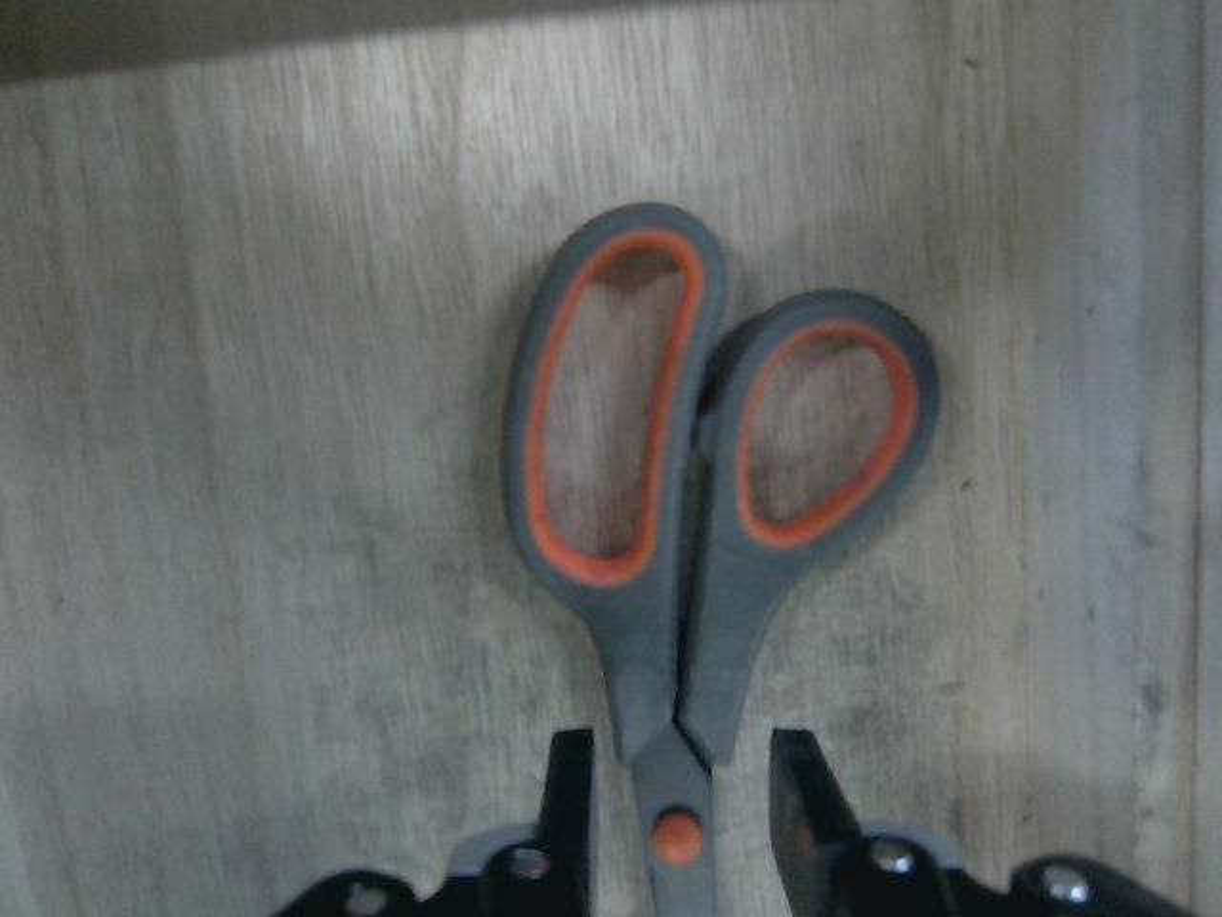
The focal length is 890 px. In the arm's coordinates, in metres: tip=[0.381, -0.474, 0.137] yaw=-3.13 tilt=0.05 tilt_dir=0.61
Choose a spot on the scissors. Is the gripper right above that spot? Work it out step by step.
Scissors: at (676, 625)
Where the gripper would land: (679, 749)
Gap right in the image ≈ -0.001 m
Gap up in the image ≈ 0.026 m
Image right, in the arm's axes = (cos(yaw), sin(yaw)) = (cos(-3.13), sin(-3.13)) = (-1.000, -0.012)
Image up, in the arm's axes = (-sin(yaw), cos(yaw)) = (0.012, -1.000)
Move = gap right × image right + gap up × image up = -0.001 × (-1.000, -0.012) + 0.026 × (0.012, -1.000) = (0.001, -0.026) m
Target = tip + move = (0.381, -0.474) + (0.001, -0.026) = (0.382, -0.500) m
Distance to move = √(0.001² + (-0.026)²) = 0.026 m
Lined up (within 0.02 m)? 0.026 ≥ 0.02, so no
